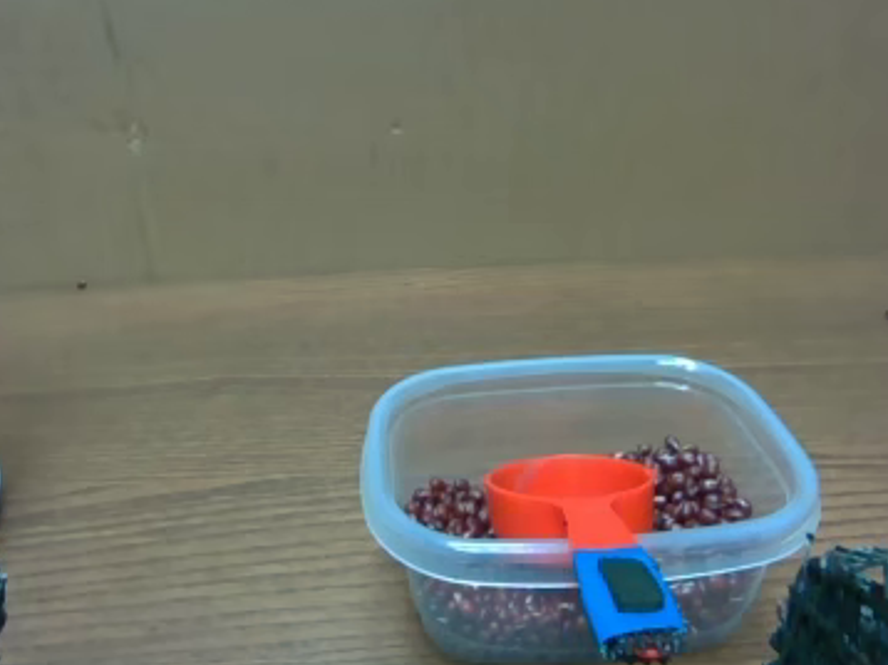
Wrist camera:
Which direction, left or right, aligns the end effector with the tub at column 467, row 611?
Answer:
right
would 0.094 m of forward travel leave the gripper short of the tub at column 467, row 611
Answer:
yep
